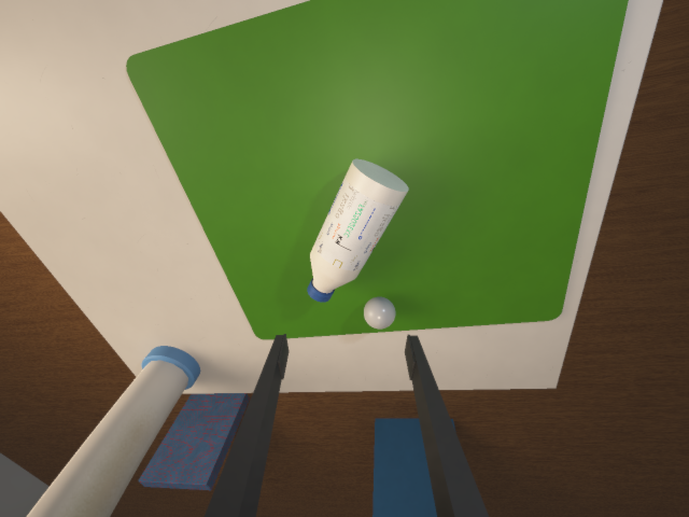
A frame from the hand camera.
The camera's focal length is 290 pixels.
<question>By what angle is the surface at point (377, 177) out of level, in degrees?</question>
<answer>89</answer>
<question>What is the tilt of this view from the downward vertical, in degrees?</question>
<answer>32</answer>
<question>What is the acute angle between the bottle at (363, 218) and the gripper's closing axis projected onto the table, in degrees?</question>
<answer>66</answer>
